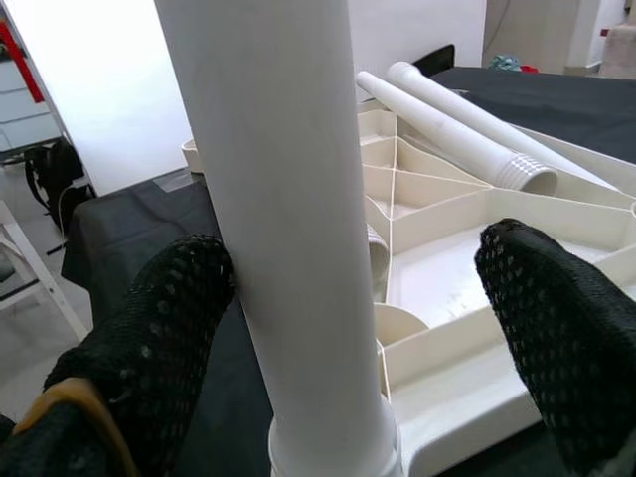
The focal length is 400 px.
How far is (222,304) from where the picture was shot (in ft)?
0.291

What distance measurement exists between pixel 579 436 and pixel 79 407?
7.4cm

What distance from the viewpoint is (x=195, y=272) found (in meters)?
0.081

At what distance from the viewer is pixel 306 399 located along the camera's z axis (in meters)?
0.104

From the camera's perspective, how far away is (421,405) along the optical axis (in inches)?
7.14

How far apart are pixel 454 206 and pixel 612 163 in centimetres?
14.5

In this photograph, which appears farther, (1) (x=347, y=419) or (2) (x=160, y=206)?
(2) (x=160, y=206)

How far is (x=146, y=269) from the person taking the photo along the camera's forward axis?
78 mm

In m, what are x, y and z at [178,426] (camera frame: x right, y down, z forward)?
(-0.023, 0.031, 0.064)

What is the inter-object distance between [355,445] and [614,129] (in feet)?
1.785

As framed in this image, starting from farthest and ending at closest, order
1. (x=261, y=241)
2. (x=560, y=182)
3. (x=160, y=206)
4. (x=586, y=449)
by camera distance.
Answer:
(x=160, y=206) > (x=560, y=182) > (x=261, y=241) > (x=586, y=449)

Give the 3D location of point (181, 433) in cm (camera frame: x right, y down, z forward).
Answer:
(-2.3, 3.3, 6.5)

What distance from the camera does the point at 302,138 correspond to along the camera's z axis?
3.02 inches

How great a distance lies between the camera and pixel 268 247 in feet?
0.284

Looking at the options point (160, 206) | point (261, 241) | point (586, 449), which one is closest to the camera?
point (586, 449)

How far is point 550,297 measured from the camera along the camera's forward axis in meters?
0.071

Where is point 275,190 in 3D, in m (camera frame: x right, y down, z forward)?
(-0.009, -0.009, 0.080)

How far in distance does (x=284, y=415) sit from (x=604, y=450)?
2.88 inches

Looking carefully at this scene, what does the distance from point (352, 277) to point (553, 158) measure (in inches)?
13.29

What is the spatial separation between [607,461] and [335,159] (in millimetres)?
67

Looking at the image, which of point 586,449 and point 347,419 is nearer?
point 586,449

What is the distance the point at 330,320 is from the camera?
0.095 m

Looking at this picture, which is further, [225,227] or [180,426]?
[225,227]
